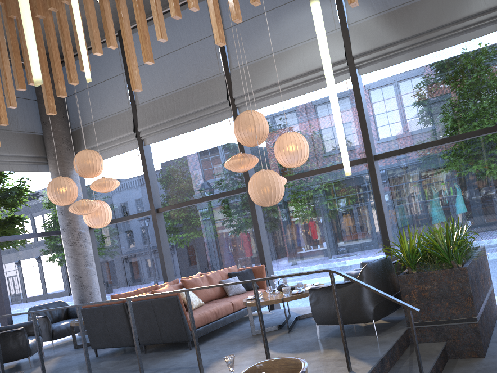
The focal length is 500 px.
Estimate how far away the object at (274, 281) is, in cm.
680.4
